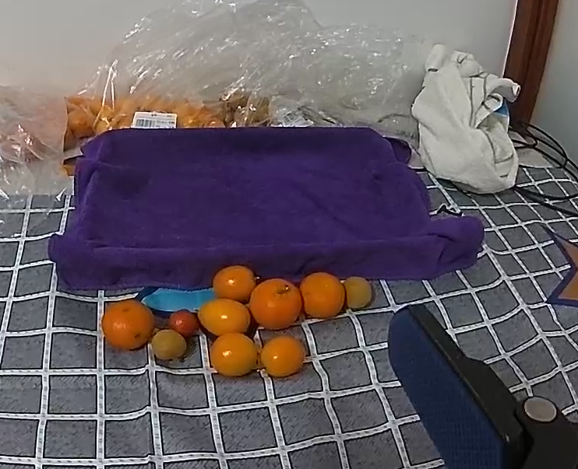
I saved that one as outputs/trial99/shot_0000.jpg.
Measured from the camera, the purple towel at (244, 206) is 49.7 cm away.
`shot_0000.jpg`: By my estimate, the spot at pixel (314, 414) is 33.3 cm from the camera.
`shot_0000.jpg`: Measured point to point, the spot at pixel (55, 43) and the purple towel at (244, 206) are 35.9 cm apart.
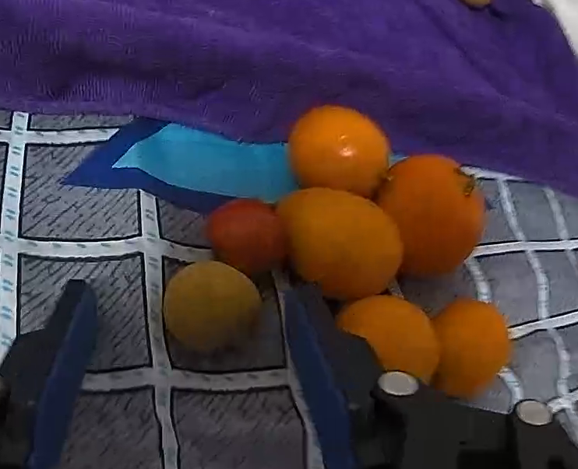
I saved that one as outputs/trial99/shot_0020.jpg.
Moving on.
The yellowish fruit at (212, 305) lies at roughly 11.8 cm from the camera.
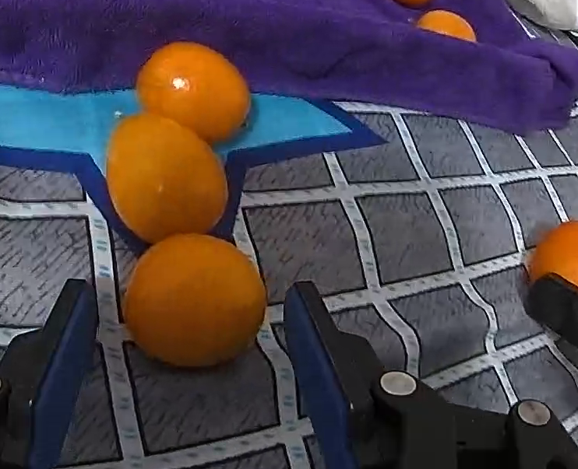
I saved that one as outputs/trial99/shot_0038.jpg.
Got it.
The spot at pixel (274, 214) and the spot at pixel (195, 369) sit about 5.7 cm from each other.
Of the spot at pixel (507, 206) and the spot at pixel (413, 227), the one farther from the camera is the spot at pixel (507, 206).
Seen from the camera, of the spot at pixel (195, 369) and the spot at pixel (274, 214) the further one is the spot at pixel (274, 214).
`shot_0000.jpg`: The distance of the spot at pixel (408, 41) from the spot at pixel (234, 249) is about 48.1 cm.
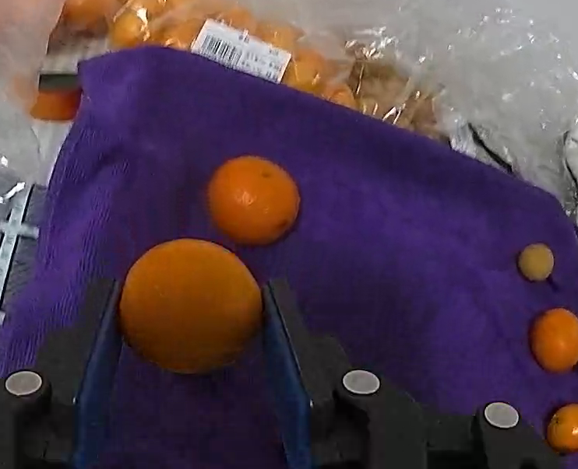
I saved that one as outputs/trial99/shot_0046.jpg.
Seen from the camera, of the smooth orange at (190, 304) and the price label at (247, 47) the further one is the price label.
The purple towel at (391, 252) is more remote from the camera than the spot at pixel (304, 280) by 4.2 cm.
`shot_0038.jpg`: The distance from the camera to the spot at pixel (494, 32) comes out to 24.0 cm.
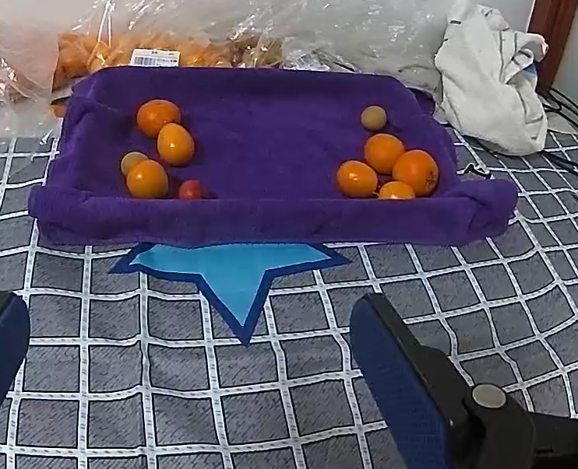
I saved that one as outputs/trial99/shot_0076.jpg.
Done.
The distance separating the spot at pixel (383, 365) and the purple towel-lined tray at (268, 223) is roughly 25.9 cm.
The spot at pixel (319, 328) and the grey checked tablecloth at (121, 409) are 14.0 cm apart.
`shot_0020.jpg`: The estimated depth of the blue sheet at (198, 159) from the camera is 15.5 cm.
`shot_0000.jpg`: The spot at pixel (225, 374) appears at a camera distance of 34.4 cm.
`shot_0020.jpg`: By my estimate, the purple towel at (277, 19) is 20.1 cm from the camera.
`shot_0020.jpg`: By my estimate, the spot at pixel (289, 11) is 20.9 cm from the camera.
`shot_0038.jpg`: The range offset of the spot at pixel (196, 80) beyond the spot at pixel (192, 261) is 2.5 cm.
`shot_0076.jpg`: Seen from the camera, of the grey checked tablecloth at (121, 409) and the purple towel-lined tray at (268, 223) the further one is the purple towel-lined tray.
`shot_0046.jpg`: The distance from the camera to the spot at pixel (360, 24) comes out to 32.5 cm.
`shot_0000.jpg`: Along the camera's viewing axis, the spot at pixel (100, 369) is 33.2 cm out.
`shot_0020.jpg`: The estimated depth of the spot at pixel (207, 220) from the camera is 13.5 cm.
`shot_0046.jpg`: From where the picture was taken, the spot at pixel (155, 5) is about 25.4 cm away.
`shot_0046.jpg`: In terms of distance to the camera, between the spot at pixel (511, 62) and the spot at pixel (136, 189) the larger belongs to the spot at pixel (511, 62).
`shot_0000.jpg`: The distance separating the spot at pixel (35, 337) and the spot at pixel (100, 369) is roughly 6.4 cm.
